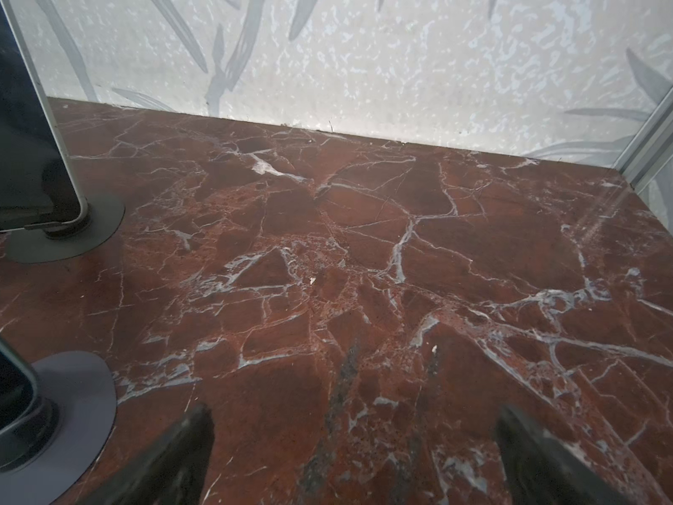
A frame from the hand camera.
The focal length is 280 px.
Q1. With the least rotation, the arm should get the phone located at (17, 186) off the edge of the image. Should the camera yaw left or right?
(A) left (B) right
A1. B

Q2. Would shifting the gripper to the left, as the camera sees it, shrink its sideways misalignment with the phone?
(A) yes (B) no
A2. A

